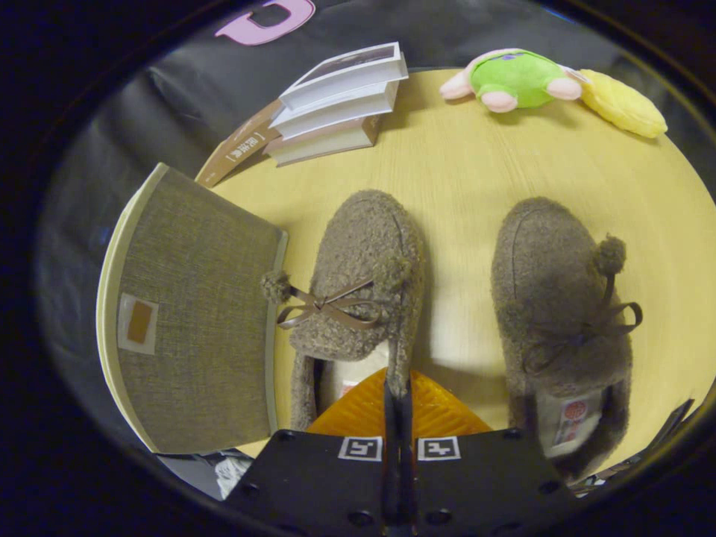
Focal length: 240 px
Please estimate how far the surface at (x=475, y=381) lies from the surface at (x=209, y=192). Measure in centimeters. 28.2cm
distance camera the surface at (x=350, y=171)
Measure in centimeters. 28.1cm
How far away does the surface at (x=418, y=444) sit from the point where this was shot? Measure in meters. 0.059m
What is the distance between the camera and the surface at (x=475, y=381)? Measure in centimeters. 14.6cm
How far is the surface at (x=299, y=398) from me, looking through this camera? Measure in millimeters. 142mm
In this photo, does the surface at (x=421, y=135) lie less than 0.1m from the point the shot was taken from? Nope
